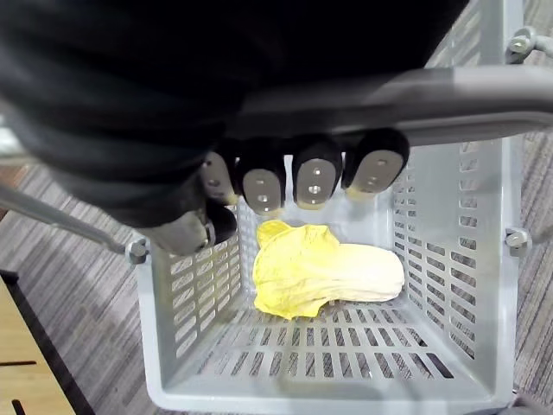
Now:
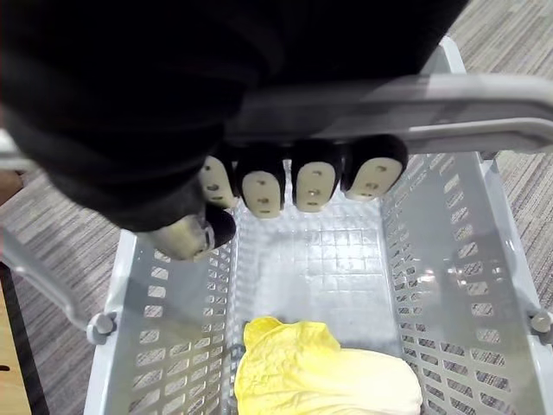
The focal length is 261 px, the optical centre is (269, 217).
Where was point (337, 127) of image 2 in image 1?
on the gripper
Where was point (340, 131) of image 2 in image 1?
on the gripper
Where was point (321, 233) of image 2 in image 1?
hidden
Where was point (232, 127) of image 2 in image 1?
on the gripper
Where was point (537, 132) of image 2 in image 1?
on the gripper
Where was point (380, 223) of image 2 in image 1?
hidden
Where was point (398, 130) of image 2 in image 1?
on the gripper
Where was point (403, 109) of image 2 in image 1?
on the gripper
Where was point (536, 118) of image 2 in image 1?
on the gripper
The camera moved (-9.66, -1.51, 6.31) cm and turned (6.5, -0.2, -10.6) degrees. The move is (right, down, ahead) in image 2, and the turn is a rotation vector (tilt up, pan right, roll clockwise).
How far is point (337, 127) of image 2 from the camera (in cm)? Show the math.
In image 1: it moves with the camera, so can't triangulate
Depth by eye ≈ 7.7 cm
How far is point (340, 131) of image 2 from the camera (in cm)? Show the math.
In image 1: it moves with the camera, so can't triangulate
Depth by eye ≈ 7.8 cm
